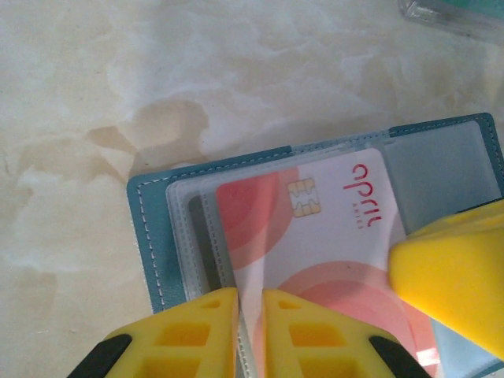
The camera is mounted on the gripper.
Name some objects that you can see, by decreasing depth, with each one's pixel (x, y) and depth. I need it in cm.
- blue card holder: [439, 168]; 12.7 cm
- white and pink card: [323, 232]; 10.3 cm
- yellow plastic object: [450, 269]; 7.7 cm

